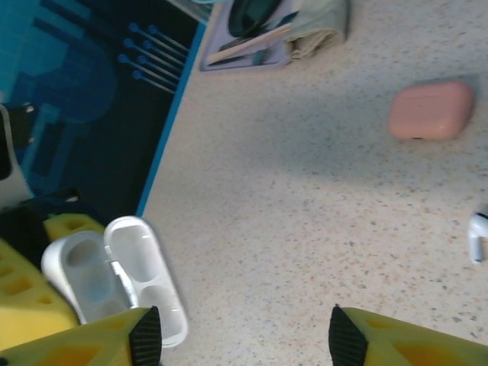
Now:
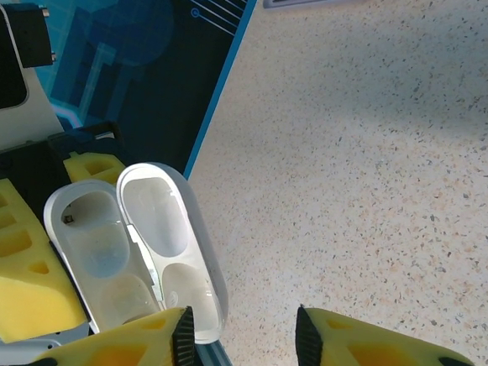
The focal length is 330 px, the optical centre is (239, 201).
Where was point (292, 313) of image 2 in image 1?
[245, 347]
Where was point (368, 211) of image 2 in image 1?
[301, 244]
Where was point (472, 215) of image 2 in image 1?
[379, 238]
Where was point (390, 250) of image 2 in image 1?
[322, 275]
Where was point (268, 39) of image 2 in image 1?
[205, 97]
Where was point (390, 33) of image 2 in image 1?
[304, 93]
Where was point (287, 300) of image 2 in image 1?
[240, 335]
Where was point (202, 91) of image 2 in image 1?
[147, 145]
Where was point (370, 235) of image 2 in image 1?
[305, 264]
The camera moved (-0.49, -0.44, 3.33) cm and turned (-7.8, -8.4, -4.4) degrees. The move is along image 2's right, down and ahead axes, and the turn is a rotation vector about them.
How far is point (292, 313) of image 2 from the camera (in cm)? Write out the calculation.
Same point in image 1: (245, 347)
Lens distortion: small
Without the rotation = (245, 347) rotated by (7.8, 8.4, 4.4) degrees = (283, 299)
Shift in y = 299 − 313 = -14 px
Pixels from centre = 299 − 201 = 98 px
Depth = (focal length × move down − pixels from centre × move ahead) / shift = (330 × (-0.44) − 98 × 3.33) / (-14) = (-145.2 − 326.34) / (-14) = -471.54 / (-14) = 33.7 cm
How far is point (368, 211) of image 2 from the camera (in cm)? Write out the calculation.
Same point in image 1: (301, 244)
Lens distortion: small
Without the rotation = (301, 244) rotated by (7.8, 8.4, 4.4) degrees = (350, 206)
Shift in x = 350 − 368 = -18 px
Pixels from centre = 350 − 239 = 111 px
Depth = (focal length × move right − pixels from centre × move ahead) / shift = (330 × (-0.49) − 111 × 3.33) / (-18) = (-161.7 − 369.63) / (-18) = -531.33 / (-18) = 29.5 cm
